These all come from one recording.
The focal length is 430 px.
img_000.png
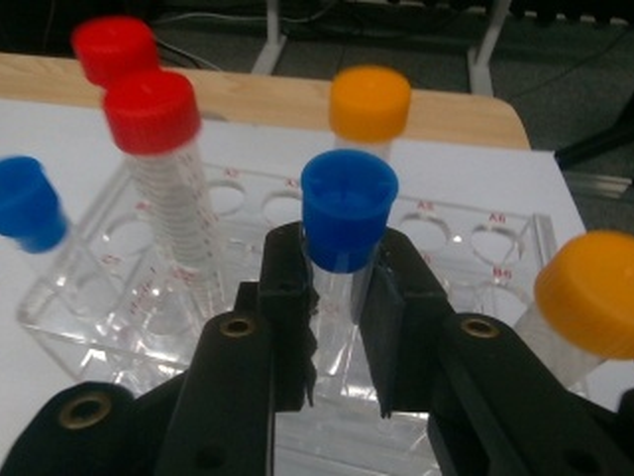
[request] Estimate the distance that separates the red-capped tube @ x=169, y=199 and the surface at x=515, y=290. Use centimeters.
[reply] 10.6
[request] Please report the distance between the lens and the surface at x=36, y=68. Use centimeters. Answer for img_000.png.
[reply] 36.8
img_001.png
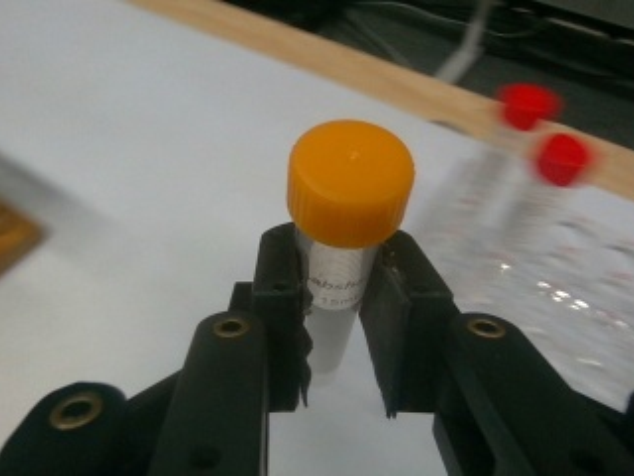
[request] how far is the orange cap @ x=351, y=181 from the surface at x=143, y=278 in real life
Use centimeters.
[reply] 23.1
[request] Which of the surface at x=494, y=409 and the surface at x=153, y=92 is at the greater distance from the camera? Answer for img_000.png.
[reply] surface at x=153, y=92
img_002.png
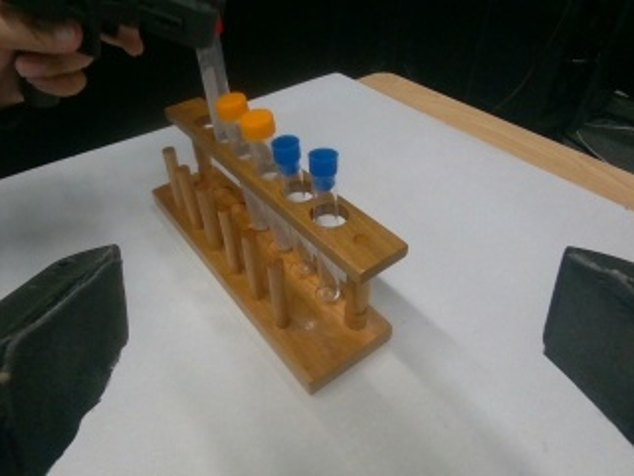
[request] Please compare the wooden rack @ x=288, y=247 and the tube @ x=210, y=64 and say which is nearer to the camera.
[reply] tube
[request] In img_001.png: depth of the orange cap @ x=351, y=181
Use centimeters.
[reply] 5.9
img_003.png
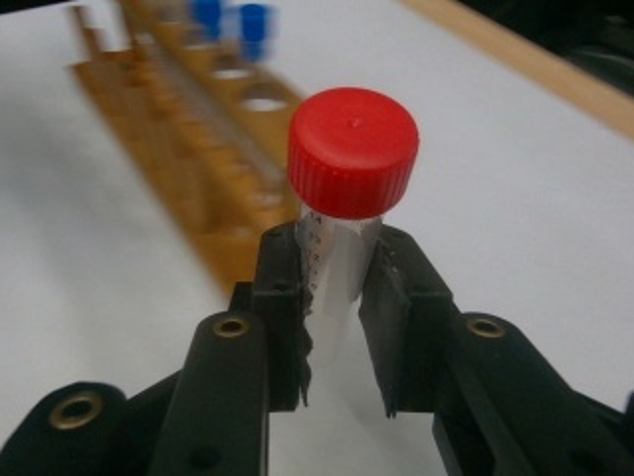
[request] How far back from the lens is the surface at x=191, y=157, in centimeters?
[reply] 19.4
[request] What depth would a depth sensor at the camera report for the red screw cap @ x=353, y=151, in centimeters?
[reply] 5.4
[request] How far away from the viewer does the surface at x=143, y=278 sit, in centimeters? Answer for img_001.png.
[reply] 25.9
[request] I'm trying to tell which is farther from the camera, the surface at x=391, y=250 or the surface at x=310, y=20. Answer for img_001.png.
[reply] surface at x=310, y=20
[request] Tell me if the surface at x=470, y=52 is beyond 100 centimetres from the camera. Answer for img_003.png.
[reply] No
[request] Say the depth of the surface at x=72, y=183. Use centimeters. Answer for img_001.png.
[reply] 29.9
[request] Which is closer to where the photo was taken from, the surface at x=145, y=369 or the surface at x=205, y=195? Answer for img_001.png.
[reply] surface at x=145, y=369
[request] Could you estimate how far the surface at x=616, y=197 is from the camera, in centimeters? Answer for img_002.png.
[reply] 43.9
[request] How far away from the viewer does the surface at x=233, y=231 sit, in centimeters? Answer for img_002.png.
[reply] 28.5
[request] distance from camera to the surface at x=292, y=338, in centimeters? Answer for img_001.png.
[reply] 7.5
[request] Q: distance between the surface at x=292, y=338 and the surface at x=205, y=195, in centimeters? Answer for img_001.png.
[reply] 24.6
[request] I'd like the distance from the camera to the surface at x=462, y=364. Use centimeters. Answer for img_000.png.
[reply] 6.3
